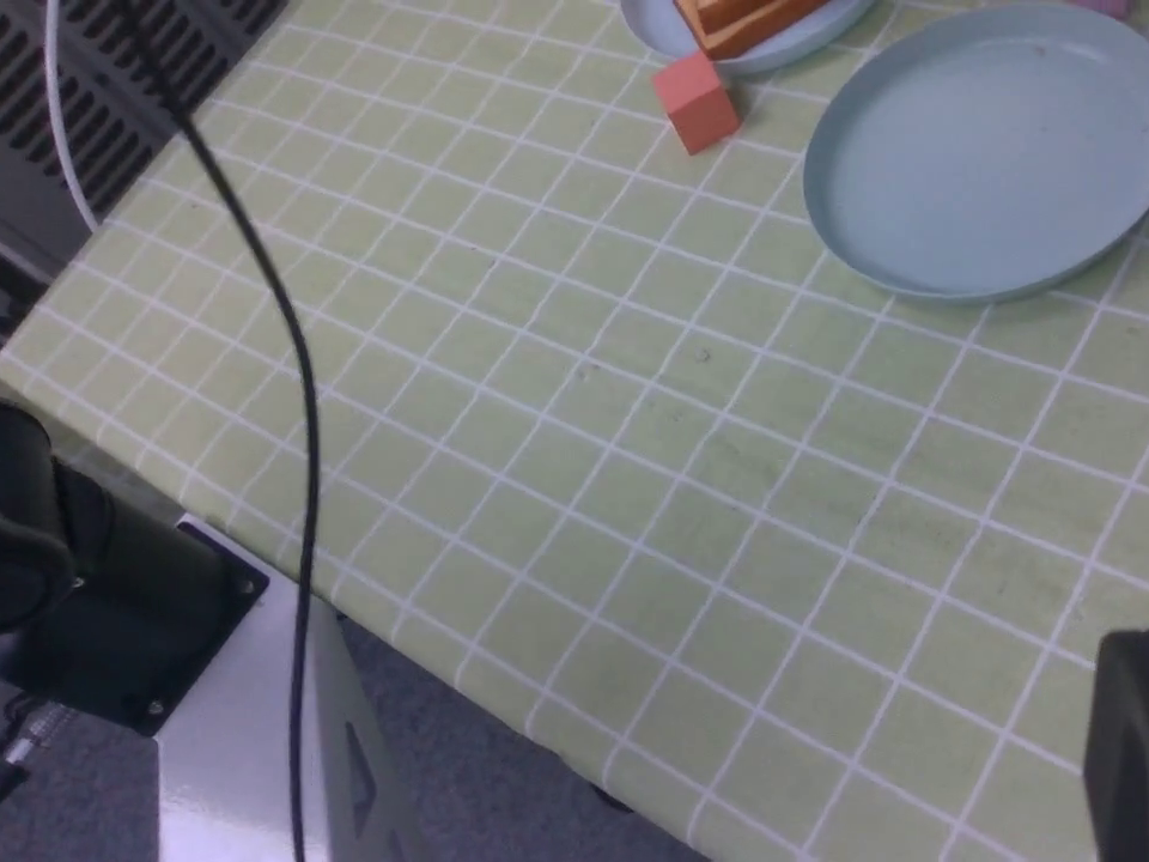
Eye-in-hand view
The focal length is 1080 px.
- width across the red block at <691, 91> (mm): 35
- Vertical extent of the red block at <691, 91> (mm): 35
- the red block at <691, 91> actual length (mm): 49
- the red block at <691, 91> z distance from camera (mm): 610
